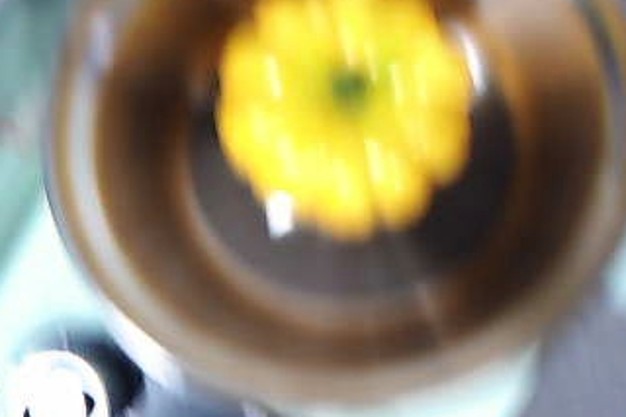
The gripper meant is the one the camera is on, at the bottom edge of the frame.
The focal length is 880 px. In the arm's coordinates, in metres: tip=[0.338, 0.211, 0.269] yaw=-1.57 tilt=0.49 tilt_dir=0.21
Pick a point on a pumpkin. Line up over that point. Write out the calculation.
Pumpkin: at (345, 96)
Spot straight below the gripper: (364, 344)
Gap right in the picture ≈ -0.007 m
Gap up in the picture ≈ 0.071 m
Picture right, in the arm's axes = (cos(yaw), sin(yaw)) = (cos(-1.57), sin(-1.57)) = (0.001, -1.000)
Picture up, in the arm's axes = (-sin(yaw), cos(yaw)) = (1.000, 0.001)
Move = gap right · picture right + gap up · picture up = -0.007 · (0.001, -1.000) + 0.071 · (1.000, 0.001) = (0.071, 0.007) m
New position = tip + move = (0.338, 0.211) + (0.071, 0.007) = (0.409, 0.218) m
Length of the move = √(0.071² + 0.007²) = 0.071 m
Lined up already (within 0.02 m)? 0.071 ≥ 0.02, so no
